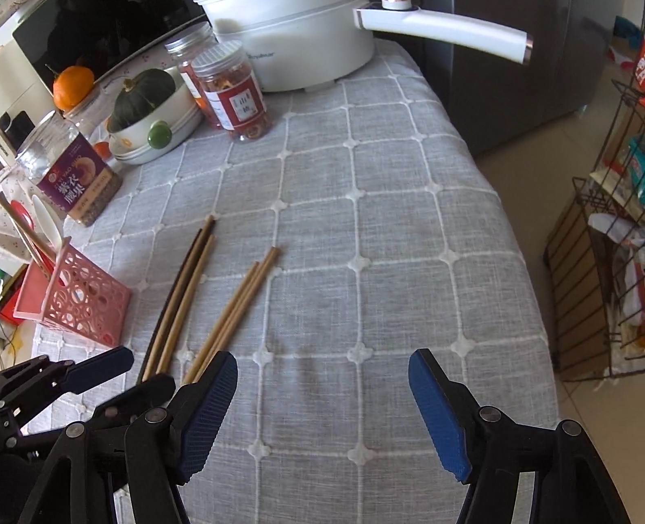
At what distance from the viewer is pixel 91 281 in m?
0.222

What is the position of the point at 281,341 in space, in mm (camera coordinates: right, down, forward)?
(-31, 60, 221)

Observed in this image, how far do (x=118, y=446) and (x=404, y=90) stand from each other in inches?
16.40

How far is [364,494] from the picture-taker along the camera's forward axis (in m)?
0.153

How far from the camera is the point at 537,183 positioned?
0.583 m

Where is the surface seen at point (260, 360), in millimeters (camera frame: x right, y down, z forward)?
(-47, 74, 217)

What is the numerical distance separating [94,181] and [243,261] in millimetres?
284

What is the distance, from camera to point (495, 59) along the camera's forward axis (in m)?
0.392

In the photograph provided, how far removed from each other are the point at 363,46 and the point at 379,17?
66 millimetres

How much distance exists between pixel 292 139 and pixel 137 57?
45.6 centimetres

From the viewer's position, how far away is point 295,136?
0.329 m

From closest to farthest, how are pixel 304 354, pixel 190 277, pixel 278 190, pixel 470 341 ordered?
pixel 470 341, pixel 304 354, pixel 190 277, pixel 278 190

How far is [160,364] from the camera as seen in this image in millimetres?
223

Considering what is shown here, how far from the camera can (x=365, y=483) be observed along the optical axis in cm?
15.7

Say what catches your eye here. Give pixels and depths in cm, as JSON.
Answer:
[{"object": "jar", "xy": [74, 181], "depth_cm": 29.9}]

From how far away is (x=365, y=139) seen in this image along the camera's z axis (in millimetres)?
304

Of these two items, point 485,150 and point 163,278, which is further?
point 485,150

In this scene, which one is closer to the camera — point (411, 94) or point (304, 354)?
point (304, 354)
